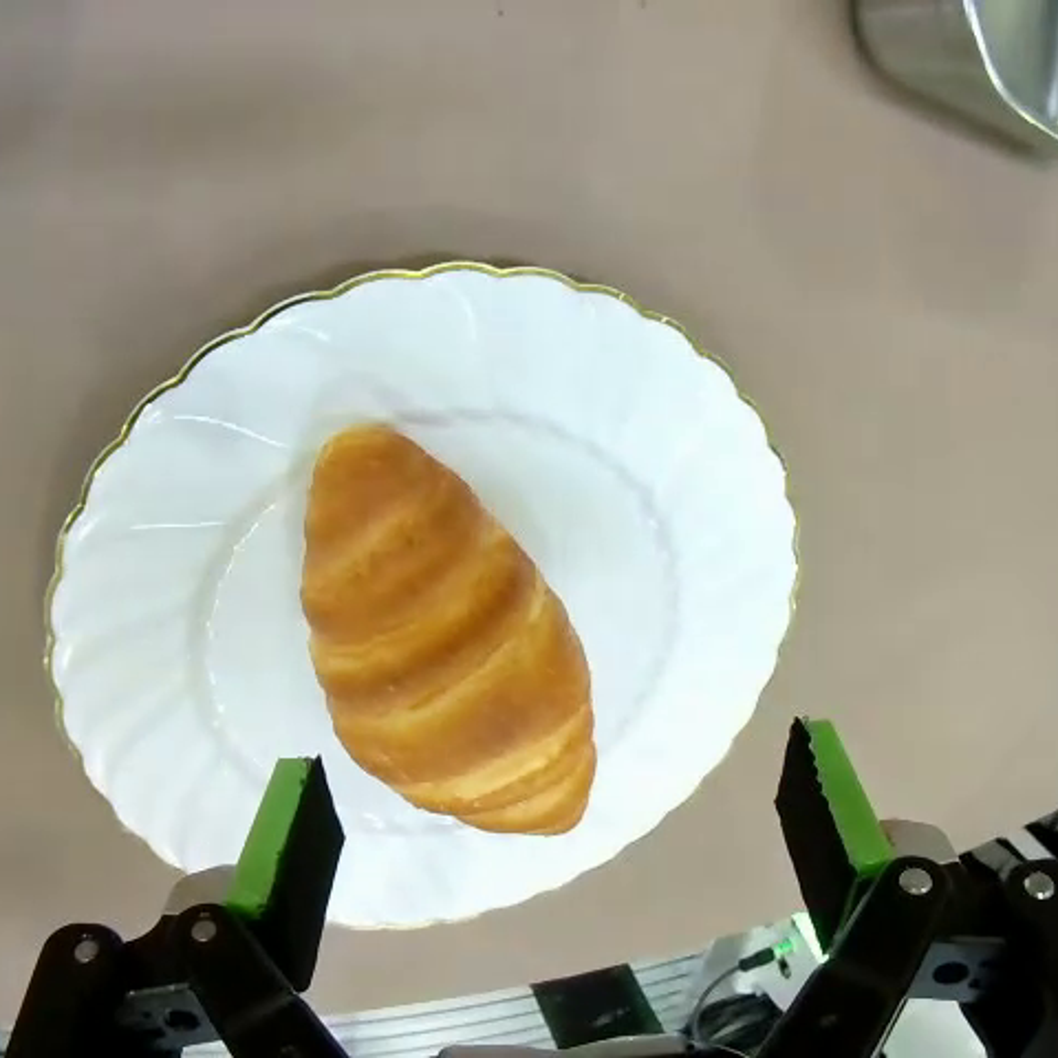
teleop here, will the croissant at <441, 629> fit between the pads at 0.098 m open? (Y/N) Y
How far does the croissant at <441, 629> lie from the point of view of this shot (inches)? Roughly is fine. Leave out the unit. 7
